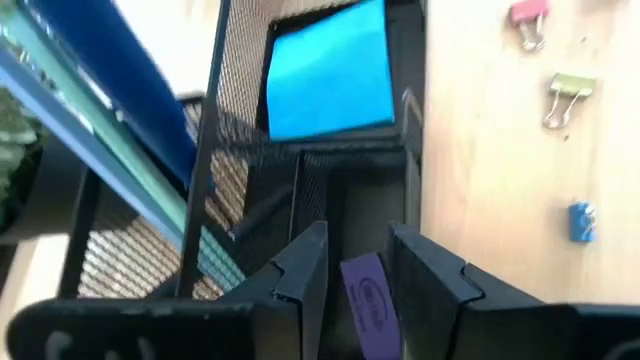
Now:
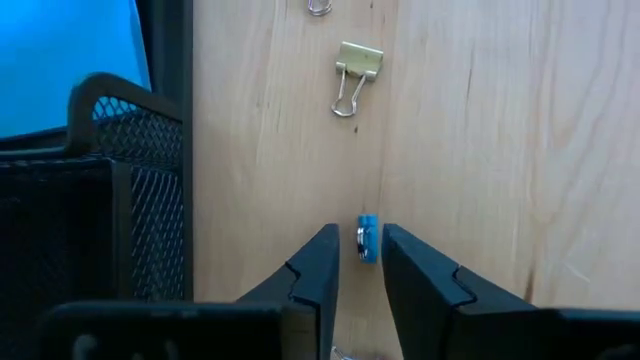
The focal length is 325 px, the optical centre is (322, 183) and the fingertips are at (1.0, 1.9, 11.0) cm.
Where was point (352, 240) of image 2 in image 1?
[563, 224]
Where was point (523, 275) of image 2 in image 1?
out of view
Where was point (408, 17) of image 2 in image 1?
[622, 48]
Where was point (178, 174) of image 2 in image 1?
[416, 166]
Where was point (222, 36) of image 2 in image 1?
[448, 68]
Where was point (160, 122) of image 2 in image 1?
[413, 127]
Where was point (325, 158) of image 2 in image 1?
[537, 159]
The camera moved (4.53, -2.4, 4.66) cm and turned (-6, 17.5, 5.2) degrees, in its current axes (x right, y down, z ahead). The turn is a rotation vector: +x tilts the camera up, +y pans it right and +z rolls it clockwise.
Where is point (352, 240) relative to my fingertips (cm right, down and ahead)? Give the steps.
Match in image 1: (563, 224)
Lens distortion: small
With the camera's turn undone = (563, 224) rotated by (6, -17.5, -5.2) degrees = (434, 171)
Shift in x = 434 - 352 = 82 px
Pixels from centre = 434 - 322 = 112 px
Depth = (focal length * move right - pixels from centre * move ahead) / shift = (325 * 4.53 - 112 * 4.66) / 82 = (1472.25 - 521.92) / 82 = 950.33 / 82 = 11.6 cm
Right of the camera = (x - centre x) * depth / focal length = (352 - 322) * 11.6 / 325 = 1.1 cm
Down from the camera = (y - centre y) * depth / focal length = (240 - 183) * 11.6 / 325 = 2.0 cm
Offset = (right, down, depth) - fingertips = (1.1, 2.0, 11.6) - (1.0, 1.9, 11.0) = (0.1, 0.1, 0.6) cm
Between the fingers? maybe
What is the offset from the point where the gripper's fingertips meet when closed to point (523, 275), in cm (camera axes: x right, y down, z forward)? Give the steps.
Match in image 1: out of view, so can't triangulate
Estimated depth ≈ 10.6 cm
Right of the camera = (x - centre x) * depth / focal length = (523 - 322) * 10.6 / 325 = 6.6 cm
Down from the camera = (y - centre y) * depth / focal length = (275 - 183) * 10.6 / 325 = 3.0 cm
Offset = (right, down, depth) - fingertips = (6.6, 3.0, 10.6) - (1.0, 1.9, 11.0) = (5.6, 1.1, -0.4) cm
Between the fingers? no
